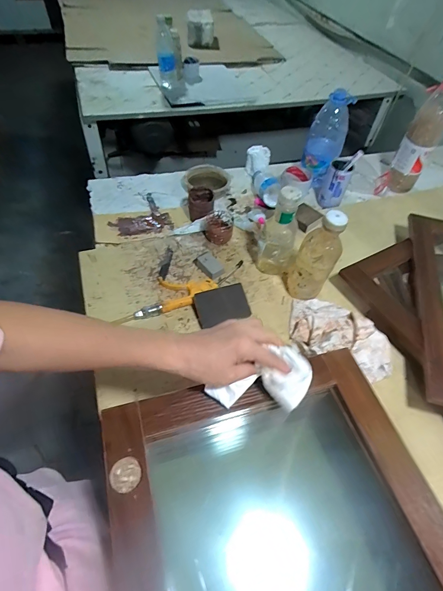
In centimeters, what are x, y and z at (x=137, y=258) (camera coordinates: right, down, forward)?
(-18.9, -8.3, 74.4)

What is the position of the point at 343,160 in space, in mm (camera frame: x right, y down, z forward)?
(319, -355, 867)

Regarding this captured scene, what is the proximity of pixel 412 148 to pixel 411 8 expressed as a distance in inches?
43.54

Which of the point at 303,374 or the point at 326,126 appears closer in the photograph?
the point at 303,374

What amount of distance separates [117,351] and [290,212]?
1.342 ft

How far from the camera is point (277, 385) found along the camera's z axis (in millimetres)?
411

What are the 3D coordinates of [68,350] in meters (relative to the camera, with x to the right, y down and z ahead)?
(-0.166, 0.060, 0.358)

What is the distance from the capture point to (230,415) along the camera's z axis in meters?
0.416

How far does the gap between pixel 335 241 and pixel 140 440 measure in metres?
0.447

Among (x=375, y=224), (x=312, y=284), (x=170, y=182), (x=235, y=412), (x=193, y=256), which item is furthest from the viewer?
(x=170, y=182)

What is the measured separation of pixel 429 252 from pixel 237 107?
0.880 metres

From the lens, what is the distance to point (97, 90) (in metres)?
1.265

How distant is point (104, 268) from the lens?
2.356 ft

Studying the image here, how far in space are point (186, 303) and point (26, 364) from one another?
13.49 inches

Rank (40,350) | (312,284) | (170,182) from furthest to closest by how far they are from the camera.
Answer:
(170,182) → (312,284) → (40,350)

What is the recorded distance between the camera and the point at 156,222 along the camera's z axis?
32.98 inches

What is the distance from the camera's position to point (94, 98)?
1.144m

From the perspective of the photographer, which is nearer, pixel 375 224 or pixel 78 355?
pixel 78 355

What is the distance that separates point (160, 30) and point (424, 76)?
1021 mm

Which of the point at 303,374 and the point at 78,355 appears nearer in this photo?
the point at 78,355

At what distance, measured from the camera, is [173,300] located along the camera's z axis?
0.667 metres

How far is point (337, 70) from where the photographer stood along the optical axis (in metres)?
1.524

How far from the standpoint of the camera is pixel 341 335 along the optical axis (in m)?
0.599
